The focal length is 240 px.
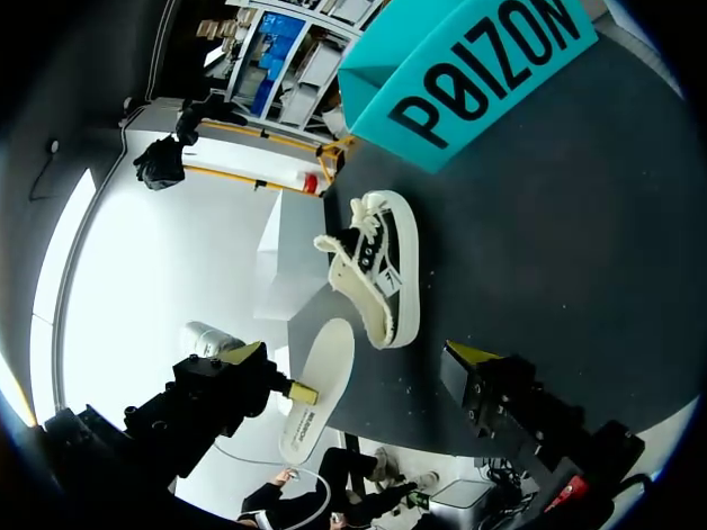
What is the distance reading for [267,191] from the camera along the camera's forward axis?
2019 millimetres

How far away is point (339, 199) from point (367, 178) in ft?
0.457

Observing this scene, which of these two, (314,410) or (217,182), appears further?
(217,182)

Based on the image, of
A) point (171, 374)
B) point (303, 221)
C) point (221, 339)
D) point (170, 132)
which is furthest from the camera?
point (170, 132)

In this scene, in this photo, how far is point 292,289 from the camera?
0.628 m

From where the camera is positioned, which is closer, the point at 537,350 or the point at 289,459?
the point at 537,350

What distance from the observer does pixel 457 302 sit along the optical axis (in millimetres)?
278

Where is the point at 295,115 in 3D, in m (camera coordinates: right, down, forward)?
(-0.561, -1.438, 1.912)

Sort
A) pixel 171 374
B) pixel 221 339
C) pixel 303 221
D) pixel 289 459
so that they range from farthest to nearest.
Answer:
pixel 171 374, pixel 303 221, pixel 221 339, pixel 289 459

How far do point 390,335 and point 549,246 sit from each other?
230 millimetres

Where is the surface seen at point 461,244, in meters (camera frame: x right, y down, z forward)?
(0.139, -0.026, 0.285)

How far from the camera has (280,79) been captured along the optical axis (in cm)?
155.9

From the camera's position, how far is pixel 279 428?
4.451 feet

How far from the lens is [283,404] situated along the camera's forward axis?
129.6cm

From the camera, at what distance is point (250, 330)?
1.562 metres

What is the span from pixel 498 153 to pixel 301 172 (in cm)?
239.0

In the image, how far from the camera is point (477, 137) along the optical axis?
267 millimetres

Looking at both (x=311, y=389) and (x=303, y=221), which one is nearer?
(x=311, y=389)

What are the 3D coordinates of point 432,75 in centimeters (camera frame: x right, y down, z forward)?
(8.7, -20.8, 18.9)

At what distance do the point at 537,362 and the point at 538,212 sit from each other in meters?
0.158

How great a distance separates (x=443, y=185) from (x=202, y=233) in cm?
184.9

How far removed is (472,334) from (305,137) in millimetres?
2518

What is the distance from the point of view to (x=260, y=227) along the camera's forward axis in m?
1.876
